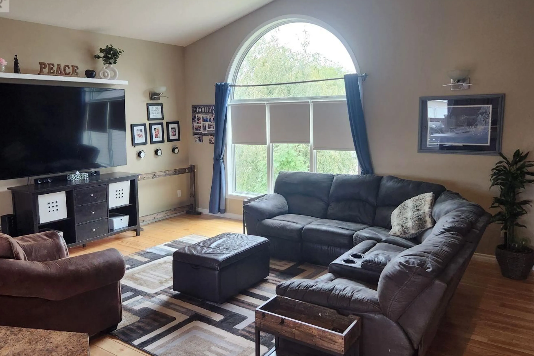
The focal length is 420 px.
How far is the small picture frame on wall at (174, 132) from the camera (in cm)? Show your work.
Edge pixels: (173, 121), (173, 141)
True size ≈ 34.0 cm
Size in the image = 141 − 121 = 20 px
Distance = focal length × true size / size in the image = 420 × 34.0 / 20 = 714.0 cm
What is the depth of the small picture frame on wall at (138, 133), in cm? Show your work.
Edge pixels: (138, 123), (138, 145)
True size ≈ 32.8 cm
Size in the image = 145 − 123 = 22 px
Distance = focal length × true size / size in the image = 420 × 32.8 / 22 = 626.2 cm
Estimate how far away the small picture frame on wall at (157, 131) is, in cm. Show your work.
Edge pixels: (156, 122), (156, 143)
True size ≈ 33.2 cm
Size in the image = 143 − 122 = 21 px
Distance = focal length × true size / size in the image = 420 × 33.2 / 21 = 664.0 cm
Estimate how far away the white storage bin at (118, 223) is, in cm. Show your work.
Edge pixels: (108, 221), (128, 221)
True size ≈ 26.9 cm
Size in the image = 128 − 108 = 20 px
Distance = focal length × true size / size in the image = 420 × 26.9 / 20 = 564.9 cm
